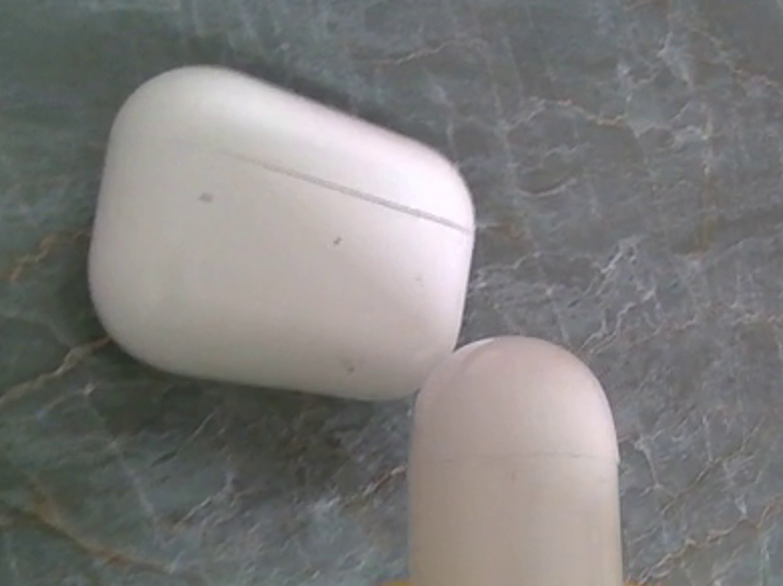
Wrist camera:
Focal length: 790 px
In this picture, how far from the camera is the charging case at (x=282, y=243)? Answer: 11.2 centimetres
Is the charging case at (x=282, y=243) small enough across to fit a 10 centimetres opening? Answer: yes
